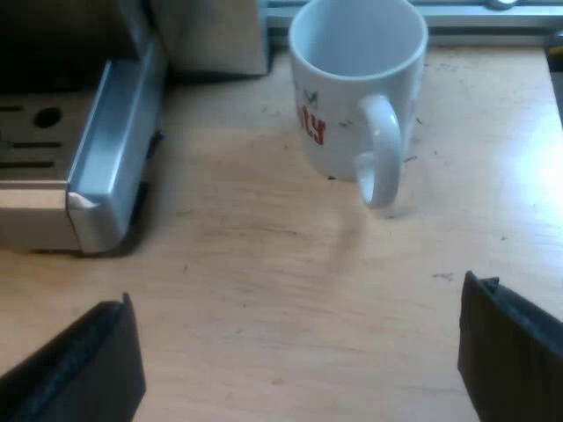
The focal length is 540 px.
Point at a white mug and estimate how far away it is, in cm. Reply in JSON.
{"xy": [352, 88], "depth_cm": 30.5}
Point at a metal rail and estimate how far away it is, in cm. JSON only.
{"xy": [466, 16], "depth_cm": 42.5}
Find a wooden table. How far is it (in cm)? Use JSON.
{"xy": [264, 281], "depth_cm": 34.5}
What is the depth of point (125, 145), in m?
0.348
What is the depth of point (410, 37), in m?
0.338
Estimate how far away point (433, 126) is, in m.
0.403
